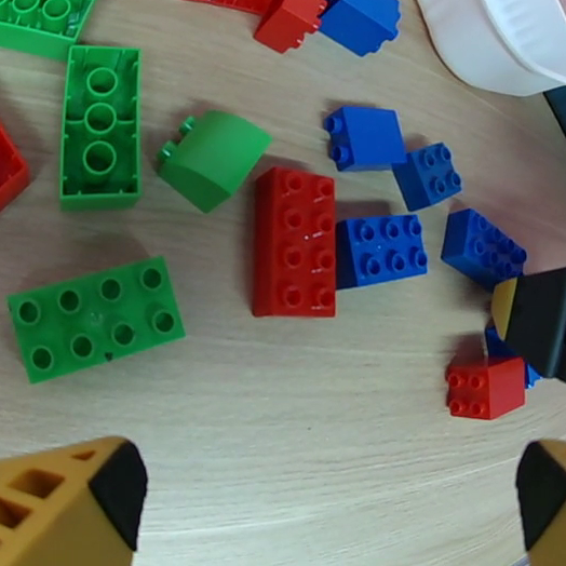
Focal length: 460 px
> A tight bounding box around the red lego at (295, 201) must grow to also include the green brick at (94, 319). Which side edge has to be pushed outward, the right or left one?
left
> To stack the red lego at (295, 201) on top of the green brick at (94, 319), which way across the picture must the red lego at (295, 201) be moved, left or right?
left
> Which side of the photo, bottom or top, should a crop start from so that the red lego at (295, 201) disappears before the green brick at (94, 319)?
top
